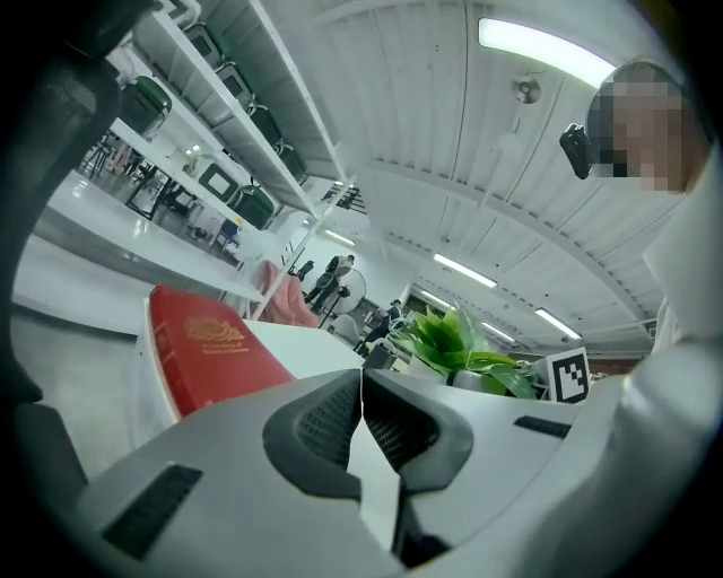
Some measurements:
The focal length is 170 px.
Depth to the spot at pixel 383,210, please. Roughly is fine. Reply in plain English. The spot at pixel 383,210 sits about 3.5 metres away.
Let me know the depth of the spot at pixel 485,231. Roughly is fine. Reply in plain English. 2.3 metres or so.
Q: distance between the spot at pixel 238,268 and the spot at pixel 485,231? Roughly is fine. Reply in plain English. Roughly 3.4 metres in a straight line.
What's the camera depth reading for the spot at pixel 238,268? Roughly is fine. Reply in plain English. About 1.6 metres from the camera.
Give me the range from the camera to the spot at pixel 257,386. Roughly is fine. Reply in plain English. Looks like 0.2 metres.
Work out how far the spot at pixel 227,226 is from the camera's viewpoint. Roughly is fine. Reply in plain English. The camera is 2.9 metres from the spot at pixel 227,226.
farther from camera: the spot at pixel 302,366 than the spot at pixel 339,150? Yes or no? No.
